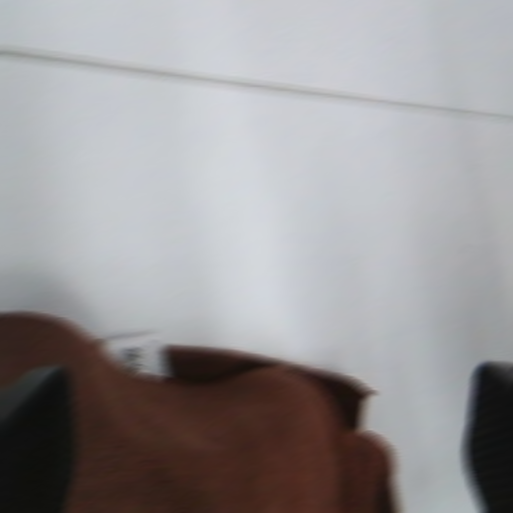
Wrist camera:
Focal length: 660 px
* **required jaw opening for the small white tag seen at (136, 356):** 2.0 cm
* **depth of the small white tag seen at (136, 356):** 26.8 cm
